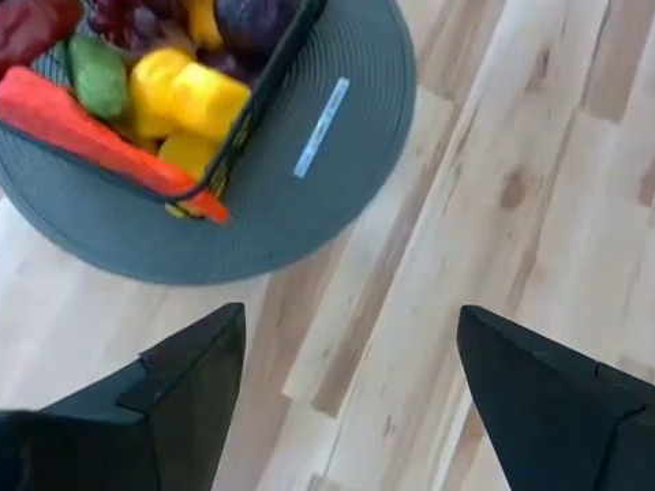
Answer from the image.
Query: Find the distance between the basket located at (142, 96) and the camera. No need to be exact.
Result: 11 in
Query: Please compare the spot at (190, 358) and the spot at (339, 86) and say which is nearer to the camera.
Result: The spot at (190, 358)
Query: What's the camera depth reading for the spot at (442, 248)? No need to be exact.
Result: 14 in
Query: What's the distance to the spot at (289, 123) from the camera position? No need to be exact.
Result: 15 in
